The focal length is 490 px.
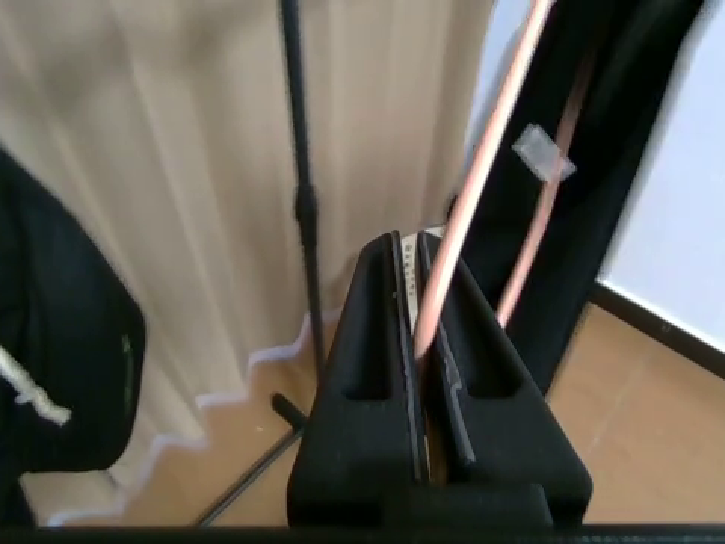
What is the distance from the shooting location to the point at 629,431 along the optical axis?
4.323ft

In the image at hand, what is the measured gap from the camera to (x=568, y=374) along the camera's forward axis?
4.714 ft

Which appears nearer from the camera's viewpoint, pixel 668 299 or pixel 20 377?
pixel 20 377

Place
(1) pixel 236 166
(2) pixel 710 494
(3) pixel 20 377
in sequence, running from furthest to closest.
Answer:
(2) pixel 710 494, (1) pixel 236 166, (3) pixel 20 377

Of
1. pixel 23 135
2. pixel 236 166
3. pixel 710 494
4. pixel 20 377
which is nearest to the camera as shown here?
pixel 20 377

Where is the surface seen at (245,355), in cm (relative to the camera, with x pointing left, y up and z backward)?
(29.8, -21.3, -124.9)

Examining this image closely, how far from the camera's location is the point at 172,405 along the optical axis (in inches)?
41.52

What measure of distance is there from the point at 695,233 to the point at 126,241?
1.35 meters

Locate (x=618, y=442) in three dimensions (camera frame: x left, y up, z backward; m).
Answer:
(-0.692, -0.459, -1.293)

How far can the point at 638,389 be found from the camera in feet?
4.62

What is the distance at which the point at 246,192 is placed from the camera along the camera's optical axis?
90.6 centimetres

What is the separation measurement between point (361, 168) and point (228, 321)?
46.7 centimetres

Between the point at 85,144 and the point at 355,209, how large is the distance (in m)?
0.70

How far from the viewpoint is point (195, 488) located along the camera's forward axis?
1155mm

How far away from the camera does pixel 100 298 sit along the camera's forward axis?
456mm

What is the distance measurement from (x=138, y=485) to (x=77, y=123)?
858 millimetres

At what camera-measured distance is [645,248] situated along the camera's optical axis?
1.40 metres

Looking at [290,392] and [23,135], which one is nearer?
[23,135]

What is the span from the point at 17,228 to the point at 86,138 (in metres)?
0.26

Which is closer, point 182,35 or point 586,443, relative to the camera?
point 182,35

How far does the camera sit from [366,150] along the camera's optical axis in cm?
112.9

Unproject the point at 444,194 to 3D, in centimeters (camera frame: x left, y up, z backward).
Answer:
(-27.1, 25.7, -159.7)

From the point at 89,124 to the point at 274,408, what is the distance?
87.8 cm
